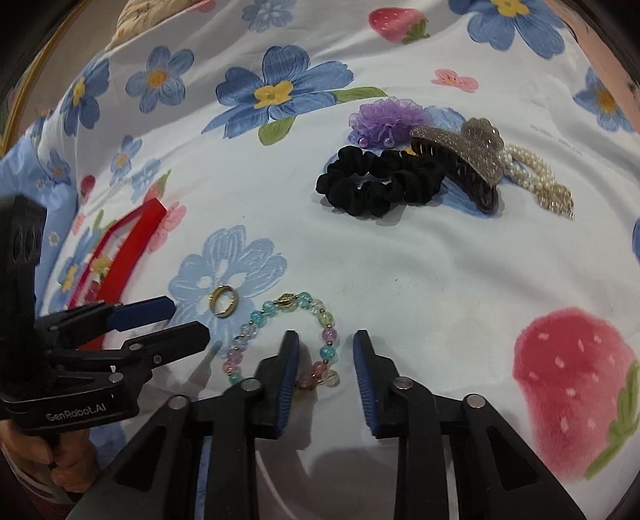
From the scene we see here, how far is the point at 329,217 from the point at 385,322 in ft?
0.280

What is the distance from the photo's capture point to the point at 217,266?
183 millimetres

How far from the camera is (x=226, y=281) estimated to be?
172 mm

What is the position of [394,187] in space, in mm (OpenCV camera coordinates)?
(43, -54, 141)

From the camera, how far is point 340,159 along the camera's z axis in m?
0.166

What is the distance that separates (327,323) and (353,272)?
0.111 ft

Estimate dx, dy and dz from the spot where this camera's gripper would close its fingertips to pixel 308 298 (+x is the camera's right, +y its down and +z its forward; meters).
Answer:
(-0.011, -0.023, 0.014)

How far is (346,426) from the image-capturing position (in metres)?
0.096

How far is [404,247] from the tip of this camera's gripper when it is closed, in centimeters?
7.0

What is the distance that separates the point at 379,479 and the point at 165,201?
386 mm

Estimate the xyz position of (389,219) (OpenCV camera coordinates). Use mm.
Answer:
(41, -35, 151)

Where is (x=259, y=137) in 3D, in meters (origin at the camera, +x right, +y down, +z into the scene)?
(-0.086, -0.179, 0.277)

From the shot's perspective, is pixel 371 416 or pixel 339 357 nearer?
pixel 371 416

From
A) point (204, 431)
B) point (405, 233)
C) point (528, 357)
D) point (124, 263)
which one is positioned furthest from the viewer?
point (124, 263)

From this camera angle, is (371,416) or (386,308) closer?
(371,416)

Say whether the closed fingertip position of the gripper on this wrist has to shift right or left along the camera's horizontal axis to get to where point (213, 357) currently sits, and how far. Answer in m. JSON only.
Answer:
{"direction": "left", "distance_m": 0.073}

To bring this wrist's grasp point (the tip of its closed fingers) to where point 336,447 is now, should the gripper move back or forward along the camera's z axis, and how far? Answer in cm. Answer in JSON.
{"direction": "back", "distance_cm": 3.7}

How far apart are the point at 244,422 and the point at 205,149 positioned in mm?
392

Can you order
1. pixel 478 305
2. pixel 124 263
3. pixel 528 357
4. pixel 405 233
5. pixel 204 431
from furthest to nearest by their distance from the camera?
pixel 124 263
pixel 405 233
pixel 478 305
pixel 528 357
pixel 204 431

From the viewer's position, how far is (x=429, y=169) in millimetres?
142

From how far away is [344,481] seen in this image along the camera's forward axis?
0.083 meters

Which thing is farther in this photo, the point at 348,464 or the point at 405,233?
the point at 405,233

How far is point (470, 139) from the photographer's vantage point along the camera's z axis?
0.455ft

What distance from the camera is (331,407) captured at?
10.3cm

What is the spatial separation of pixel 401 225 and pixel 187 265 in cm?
17.9

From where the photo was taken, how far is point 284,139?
257 millimetres

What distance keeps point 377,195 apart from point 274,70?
42.3 cm
